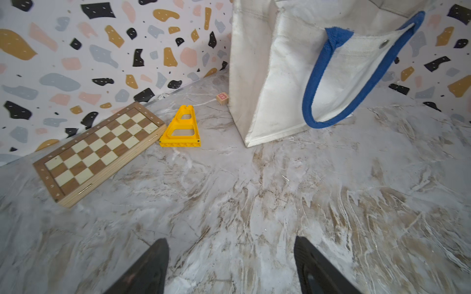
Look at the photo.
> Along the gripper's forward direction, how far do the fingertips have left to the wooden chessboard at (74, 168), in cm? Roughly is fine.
Approx. 21 centimetres.
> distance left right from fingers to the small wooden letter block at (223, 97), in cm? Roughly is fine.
Left by 3 centimetres.
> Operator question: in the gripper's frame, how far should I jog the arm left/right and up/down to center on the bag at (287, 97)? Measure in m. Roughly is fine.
Right by 0.10 metres / up by 0.04 metres.
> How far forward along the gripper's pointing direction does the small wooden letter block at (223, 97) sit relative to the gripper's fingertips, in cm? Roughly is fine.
Approx. 43 centimetres.
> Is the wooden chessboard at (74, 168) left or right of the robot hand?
Left.
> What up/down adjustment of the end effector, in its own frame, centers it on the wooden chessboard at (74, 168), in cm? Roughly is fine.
Down by 8 centimetres.
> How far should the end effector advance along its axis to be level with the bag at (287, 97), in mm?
Approx. 258 millimetres.
